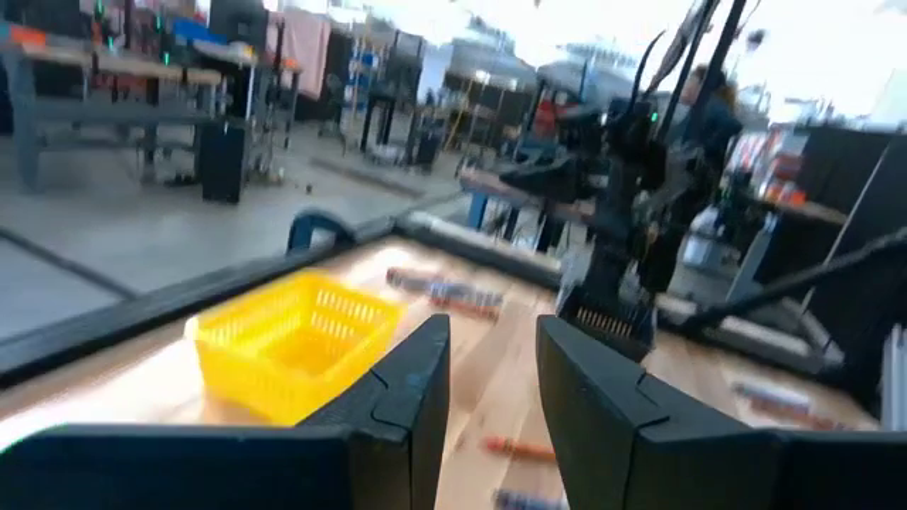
Relative to my fingertips, how far to the side is the yellow bin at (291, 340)?
[1] 16.7 centimetres left
[2] 16.7 centimetres right
[1] 16.7 centimetres left
Along the gripper's pointing direction, would the yellow bin lie beyond a 60 centimetres advance?
[1] No
[2] Yes
[1] No
